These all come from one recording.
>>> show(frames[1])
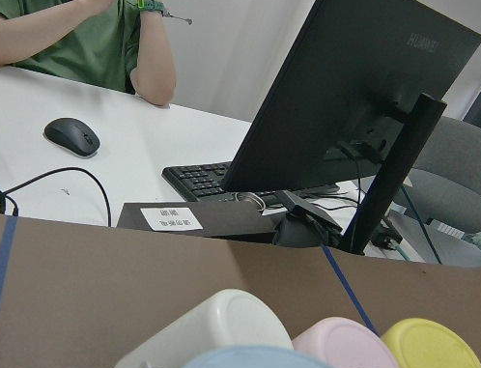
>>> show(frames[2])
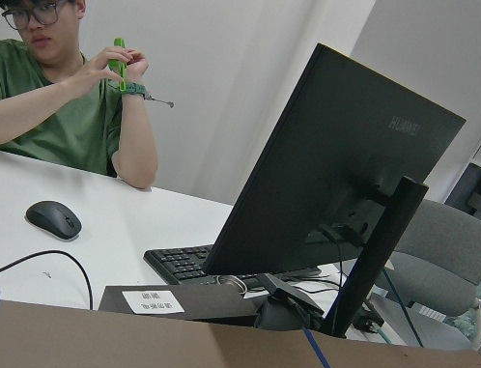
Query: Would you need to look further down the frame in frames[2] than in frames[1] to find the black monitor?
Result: Yes.
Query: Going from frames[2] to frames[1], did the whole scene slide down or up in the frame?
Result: Up.
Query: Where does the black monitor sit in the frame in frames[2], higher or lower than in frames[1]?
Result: Lower.
